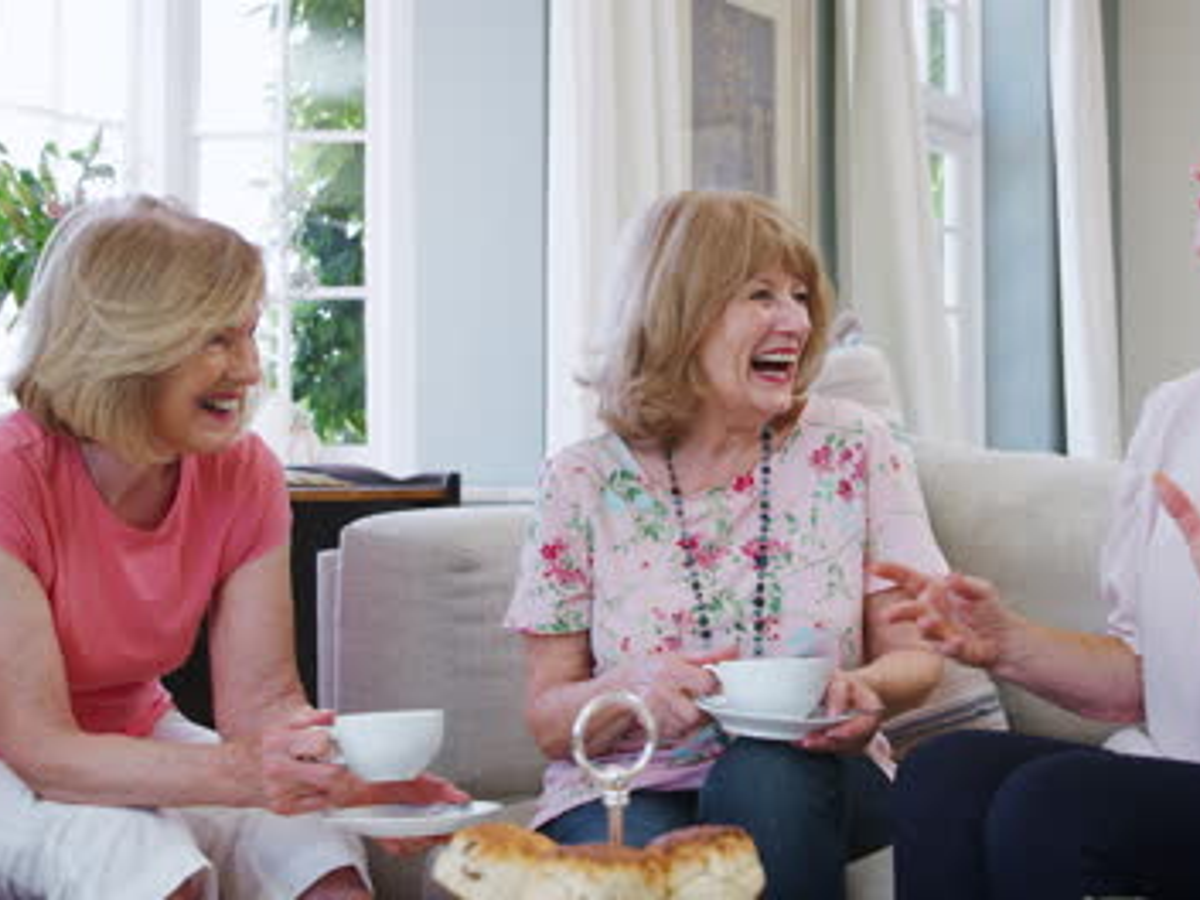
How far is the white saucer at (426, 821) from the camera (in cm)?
124.8
